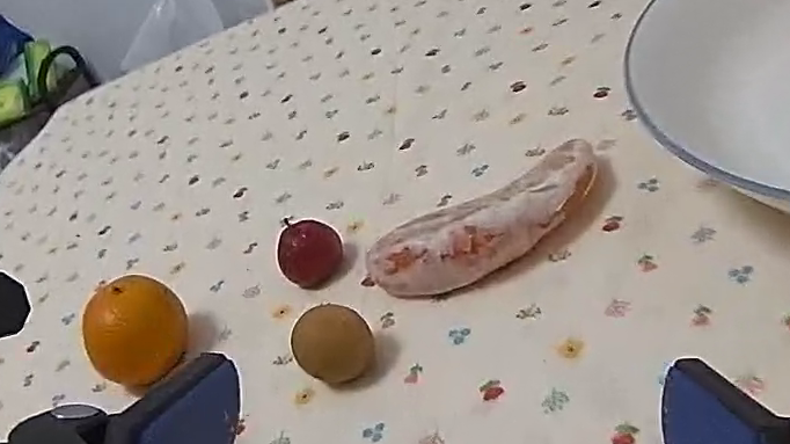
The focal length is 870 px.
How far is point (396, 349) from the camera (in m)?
0.277
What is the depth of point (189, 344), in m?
0.320
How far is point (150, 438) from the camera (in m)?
0.103
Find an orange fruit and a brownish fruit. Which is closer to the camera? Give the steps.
Orange fruit: at (136, 325), depth ≈ 29.8 cm
Brownish fruit: at (329, 340), depth ≈ 26.3 cm
Compare the depths: 26.3 < 29.8
Answer: brownish fruit
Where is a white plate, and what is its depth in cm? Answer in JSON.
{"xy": [734, 73], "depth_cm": 30.8}
